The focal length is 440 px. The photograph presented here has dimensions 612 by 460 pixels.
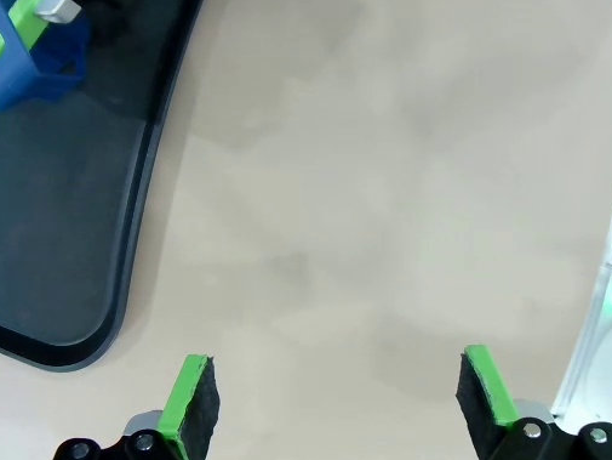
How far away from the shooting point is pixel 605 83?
25.9 centimetres

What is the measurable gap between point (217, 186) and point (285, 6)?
0.117 meters

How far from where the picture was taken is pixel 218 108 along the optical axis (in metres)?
0.248

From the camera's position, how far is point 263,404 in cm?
26.5

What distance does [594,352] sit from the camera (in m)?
0.415

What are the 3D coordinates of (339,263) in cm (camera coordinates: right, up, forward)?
(2.0, -2.0, 26.0)

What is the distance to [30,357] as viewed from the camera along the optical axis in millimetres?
240

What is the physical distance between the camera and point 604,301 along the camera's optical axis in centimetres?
41.0

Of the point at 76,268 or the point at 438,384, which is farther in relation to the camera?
the point at 438,384

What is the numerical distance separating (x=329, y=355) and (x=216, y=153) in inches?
5.50

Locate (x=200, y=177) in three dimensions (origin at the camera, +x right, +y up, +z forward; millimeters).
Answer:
(-62, 31, 251)

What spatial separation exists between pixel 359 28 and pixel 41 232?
235mm

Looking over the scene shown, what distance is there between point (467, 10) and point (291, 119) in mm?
139

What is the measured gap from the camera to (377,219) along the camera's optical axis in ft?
0.850

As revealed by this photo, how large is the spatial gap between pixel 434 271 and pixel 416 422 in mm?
107

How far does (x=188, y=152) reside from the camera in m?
0.249

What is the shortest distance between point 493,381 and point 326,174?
0.563 feet

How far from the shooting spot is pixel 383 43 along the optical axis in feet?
0.819

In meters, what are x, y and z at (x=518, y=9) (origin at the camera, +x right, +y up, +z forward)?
(0.143, 0.154, 0.251)
